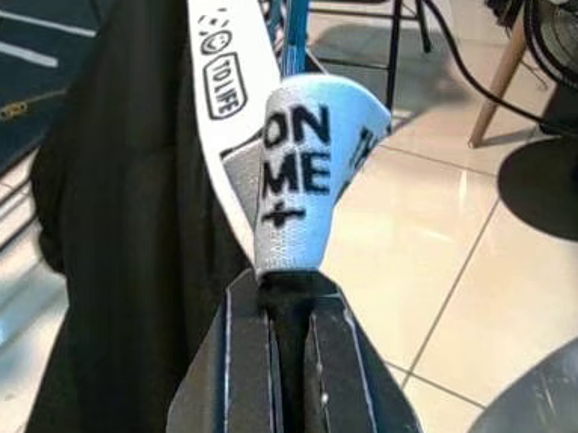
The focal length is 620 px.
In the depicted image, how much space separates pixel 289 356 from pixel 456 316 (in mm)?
1129

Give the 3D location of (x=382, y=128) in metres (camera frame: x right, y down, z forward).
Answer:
(0.014, -0.014, 0.096)

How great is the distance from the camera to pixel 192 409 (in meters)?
0.076

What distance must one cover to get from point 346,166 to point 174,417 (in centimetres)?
4.3

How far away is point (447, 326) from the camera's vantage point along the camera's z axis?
3.753 feet

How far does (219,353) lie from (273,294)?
1.2cm

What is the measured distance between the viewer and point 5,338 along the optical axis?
1157 mm

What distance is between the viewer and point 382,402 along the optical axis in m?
0.075

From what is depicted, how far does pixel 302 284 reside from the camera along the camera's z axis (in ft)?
0.290

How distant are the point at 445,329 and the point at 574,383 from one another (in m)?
0.701

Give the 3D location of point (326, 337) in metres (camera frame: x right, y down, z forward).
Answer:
(0.005, 0.016, 0.081)

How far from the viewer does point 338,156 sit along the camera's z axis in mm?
92

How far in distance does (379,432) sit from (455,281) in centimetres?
118.5

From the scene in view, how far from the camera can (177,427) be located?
0.252 ft

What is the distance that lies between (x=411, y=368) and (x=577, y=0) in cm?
81.0

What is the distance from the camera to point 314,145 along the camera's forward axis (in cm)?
9.0

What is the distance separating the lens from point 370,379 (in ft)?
0.252

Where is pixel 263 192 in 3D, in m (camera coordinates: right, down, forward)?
(-0.004, -0.004, 0.092)
